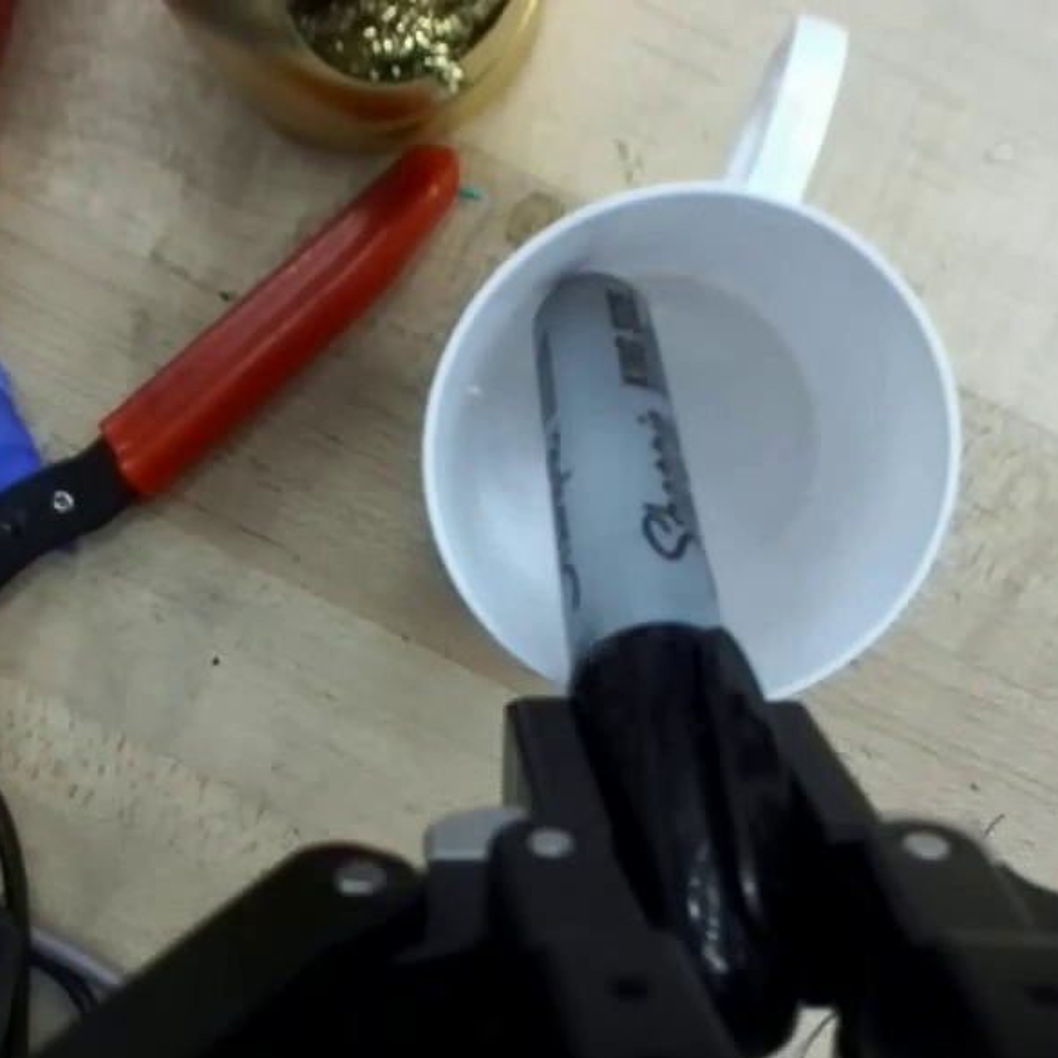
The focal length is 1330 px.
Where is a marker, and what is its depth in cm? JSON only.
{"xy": [655, 586], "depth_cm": 16.9}
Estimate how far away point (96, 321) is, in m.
0.266
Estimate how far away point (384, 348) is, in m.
0.262
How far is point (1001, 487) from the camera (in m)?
0.256
